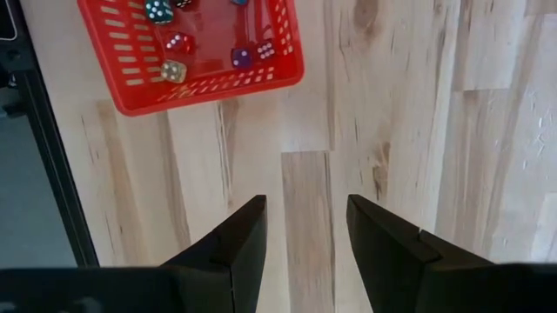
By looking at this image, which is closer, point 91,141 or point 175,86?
point 175,86

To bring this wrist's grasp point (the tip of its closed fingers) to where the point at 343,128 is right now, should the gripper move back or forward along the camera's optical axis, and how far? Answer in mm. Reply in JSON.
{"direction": "forward", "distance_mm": 117}

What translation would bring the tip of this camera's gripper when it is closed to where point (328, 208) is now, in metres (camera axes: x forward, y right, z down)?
(0.138, 0.028, 0.027)

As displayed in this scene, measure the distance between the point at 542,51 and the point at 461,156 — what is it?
9.2 cm

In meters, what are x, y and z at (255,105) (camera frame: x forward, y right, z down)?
(0.222, -0.023, -0.040)

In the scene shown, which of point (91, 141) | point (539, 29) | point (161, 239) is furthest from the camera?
point (161, 239)

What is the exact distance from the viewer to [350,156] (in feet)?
0.762

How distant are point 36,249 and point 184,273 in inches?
13.16

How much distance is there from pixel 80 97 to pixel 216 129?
0.366 feet

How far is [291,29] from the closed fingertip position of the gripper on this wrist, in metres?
0.097

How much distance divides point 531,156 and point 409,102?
113mm

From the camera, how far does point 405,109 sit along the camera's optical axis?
22.0cm

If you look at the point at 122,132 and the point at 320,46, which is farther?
the point at 122,132

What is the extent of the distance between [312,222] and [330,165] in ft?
0.180

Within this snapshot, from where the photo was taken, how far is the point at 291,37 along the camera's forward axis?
15.8 cm

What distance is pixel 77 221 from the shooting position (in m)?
0.260

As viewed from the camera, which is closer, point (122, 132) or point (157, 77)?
point (157, 77)

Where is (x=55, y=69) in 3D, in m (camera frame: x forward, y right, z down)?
(0.219, -0.179, -0.068)

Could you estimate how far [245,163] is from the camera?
0.779 feet

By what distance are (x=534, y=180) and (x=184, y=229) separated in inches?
12.01

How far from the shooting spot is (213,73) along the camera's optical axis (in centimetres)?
21.1

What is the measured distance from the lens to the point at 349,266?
0.868 feet

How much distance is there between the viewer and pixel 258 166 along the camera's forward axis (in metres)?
0.238

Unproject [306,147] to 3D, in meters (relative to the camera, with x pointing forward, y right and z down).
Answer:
(0.231, 0.018, -0.007)

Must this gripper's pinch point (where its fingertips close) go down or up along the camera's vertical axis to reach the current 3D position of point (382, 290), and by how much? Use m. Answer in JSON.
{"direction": "down", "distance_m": 0.018}

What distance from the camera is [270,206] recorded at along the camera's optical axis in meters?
0.248

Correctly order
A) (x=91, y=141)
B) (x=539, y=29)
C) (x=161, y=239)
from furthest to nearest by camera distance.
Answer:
1. (x=161, y=239)
2. (x=91, y=141)
3. (x=539, y=29)
